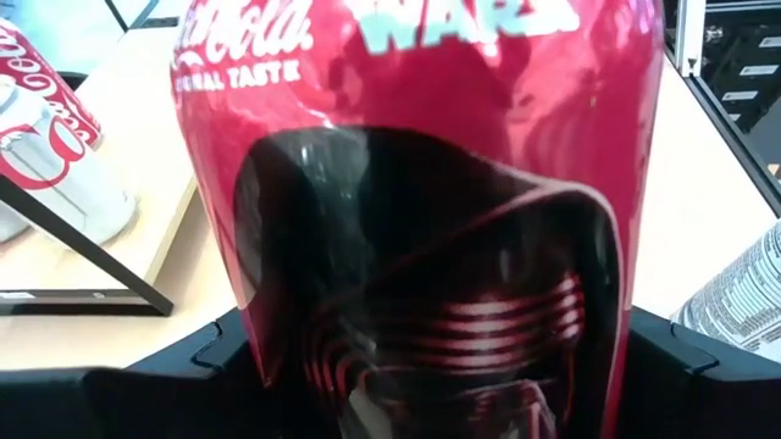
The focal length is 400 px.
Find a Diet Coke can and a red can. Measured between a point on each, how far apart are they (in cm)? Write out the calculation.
Diet Coke can: pixel (50, 164), depth ≈ 25.4 cm
Red can: pixel (416, 132), depth ≈ 4.8 cm
Difference across the image ≈ 22.8 cm
Depth difference = 25.4 − 4.8 = 20.6 cm
Straight-line distance = √(difference across the image² + depth difference²) = √(22.8² + 20.6²) = 30.7 cm
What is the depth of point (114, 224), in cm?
30.5
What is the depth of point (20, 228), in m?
0.316
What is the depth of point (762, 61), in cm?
58.9
